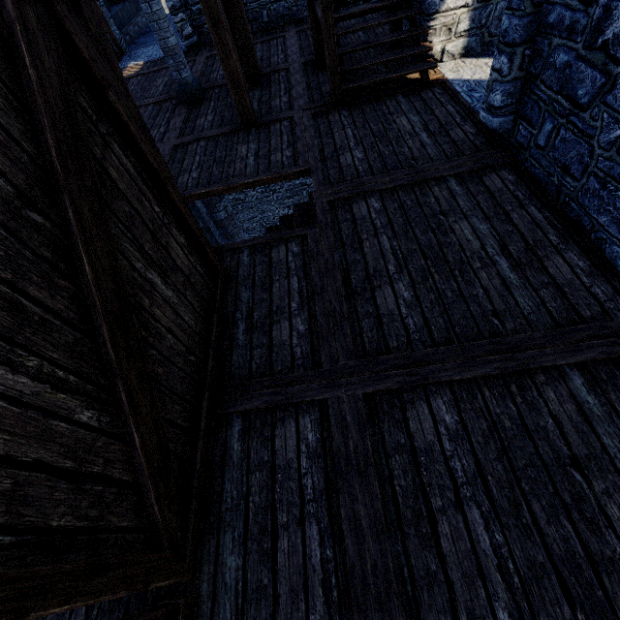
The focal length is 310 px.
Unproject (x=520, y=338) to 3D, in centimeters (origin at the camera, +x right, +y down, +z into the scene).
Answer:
(196, 27, 289)

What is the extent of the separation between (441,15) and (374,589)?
8.70 metres

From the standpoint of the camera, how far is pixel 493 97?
4.29m

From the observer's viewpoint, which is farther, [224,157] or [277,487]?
[224,157]

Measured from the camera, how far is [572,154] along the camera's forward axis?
343 centimetres

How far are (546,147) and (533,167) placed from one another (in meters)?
0.32

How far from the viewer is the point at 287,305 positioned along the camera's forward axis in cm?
367

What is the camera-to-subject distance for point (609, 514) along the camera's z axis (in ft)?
6.90

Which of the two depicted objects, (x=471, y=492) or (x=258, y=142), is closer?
(x=471, y=492)

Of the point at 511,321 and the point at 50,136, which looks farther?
the point at 511,321

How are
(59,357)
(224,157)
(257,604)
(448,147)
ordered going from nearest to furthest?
(59,357), (257,604), (448,147), (224,157)

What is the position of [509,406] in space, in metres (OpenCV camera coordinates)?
(1.67, 0.81, 2.60)

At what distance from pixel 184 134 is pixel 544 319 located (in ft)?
25.3

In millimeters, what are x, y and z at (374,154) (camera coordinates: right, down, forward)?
(1069, -2580, 5145)

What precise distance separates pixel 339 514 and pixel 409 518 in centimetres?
52

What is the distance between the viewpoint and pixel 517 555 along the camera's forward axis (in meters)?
2.07

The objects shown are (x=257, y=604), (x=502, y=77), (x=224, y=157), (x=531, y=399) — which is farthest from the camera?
(x=224, y=157)

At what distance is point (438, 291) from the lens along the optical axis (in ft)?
11.2

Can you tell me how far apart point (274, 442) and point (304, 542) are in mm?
776

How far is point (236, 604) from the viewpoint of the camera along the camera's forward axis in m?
2.20

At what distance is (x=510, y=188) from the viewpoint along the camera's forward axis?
13.5ft

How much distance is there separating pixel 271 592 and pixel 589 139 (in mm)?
4987

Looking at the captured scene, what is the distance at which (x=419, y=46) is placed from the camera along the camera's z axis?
239 inches
